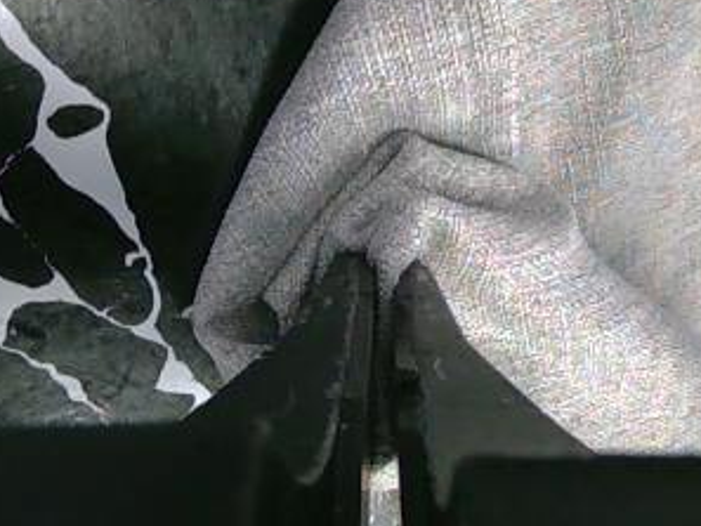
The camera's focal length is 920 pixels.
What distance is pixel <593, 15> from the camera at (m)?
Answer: 0.170 m.
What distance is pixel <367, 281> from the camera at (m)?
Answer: 0.132 m.
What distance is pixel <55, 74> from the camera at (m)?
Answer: 0.119 m.
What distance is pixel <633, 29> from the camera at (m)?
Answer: 0.179 m.
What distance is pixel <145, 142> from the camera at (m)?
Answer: 0.131 m.
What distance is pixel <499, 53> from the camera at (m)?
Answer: 0.148 m.
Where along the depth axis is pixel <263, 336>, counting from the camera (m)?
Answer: 0.150 m.
